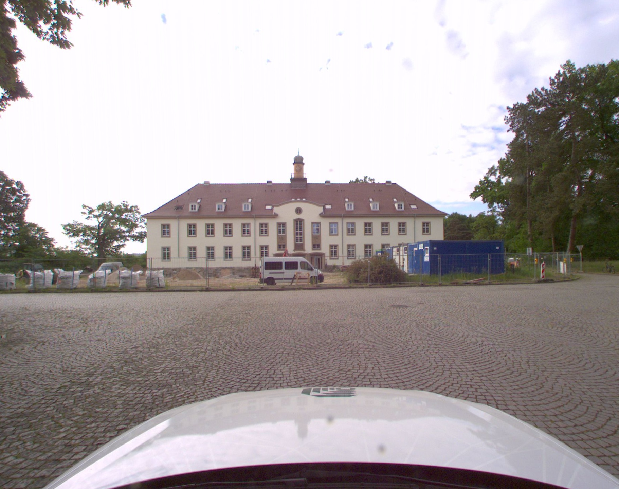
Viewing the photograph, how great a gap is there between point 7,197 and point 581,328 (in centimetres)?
9987

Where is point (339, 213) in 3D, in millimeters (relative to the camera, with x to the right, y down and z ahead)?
(5196, -5178, 55777)

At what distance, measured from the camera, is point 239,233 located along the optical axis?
183 feet

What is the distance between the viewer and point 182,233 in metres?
55.5

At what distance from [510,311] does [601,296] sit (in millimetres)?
6698

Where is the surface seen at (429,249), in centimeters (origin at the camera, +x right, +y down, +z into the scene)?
(922, 40, 2482)

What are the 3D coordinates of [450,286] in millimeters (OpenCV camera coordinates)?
(8376, 2460, 19008)

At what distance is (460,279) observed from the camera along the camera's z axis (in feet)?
74.6

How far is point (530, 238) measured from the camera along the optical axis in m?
44.3

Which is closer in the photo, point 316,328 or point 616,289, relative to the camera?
point 316,328

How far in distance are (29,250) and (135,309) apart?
7272cm

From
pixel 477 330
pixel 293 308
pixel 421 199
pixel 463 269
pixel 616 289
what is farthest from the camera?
pixel 421 199

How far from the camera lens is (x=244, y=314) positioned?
9.94 m

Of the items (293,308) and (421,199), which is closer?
(293,308)

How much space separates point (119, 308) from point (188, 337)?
6927 mm

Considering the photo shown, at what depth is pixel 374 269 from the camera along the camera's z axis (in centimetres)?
2295

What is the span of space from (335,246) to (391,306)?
45.1 meters

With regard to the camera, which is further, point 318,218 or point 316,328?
point 318,218

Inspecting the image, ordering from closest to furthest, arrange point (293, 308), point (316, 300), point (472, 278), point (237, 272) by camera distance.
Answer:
point (293, 308) < point (316, 300) < point (472, 278) < point (237, 272)

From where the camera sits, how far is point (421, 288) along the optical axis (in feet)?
61.4

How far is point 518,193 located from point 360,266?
31767 millimetres

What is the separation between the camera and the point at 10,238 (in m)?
66.2

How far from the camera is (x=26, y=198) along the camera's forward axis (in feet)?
252
